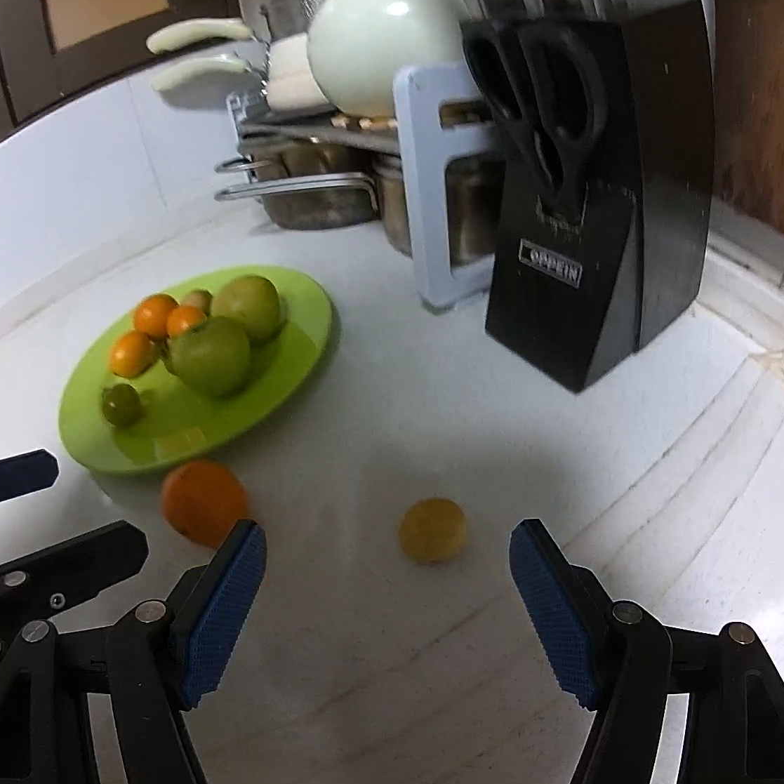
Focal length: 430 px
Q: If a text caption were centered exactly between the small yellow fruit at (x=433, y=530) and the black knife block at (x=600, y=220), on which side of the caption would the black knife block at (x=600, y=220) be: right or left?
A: right
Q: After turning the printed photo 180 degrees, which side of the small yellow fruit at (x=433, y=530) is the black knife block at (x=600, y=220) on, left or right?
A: left
